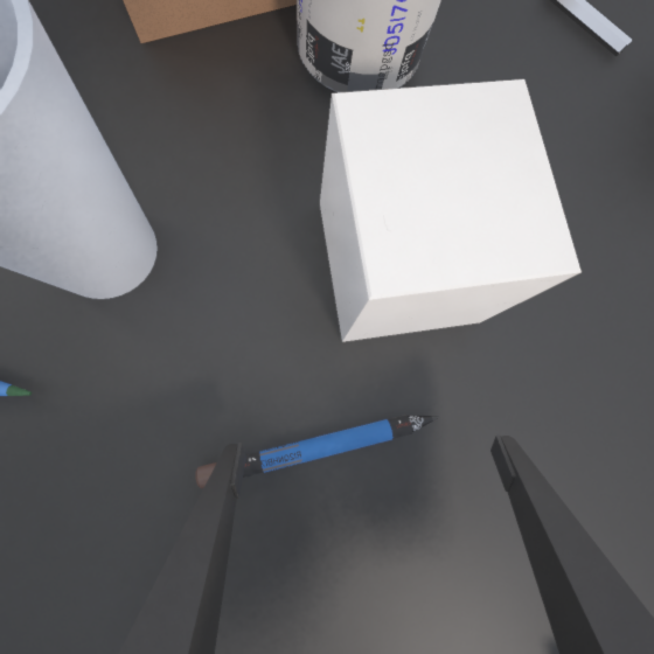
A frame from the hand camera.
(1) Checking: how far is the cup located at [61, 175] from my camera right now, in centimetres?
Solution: 10.2 centimetres
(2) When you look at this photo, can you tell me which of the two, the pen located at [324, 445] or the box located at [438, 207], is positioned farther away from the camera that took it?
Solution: the pen
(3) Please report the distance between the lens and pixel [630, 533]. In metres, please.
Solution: 0.173 metres
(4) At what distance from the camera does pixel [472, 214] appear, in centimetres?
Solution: 12.1 centimetres
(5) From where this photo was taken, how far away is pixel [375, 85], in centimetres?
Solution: 19.8 centimetres
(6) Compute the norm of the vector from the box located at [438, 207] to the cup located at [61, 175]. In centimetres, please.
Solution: 10.3 centimetres
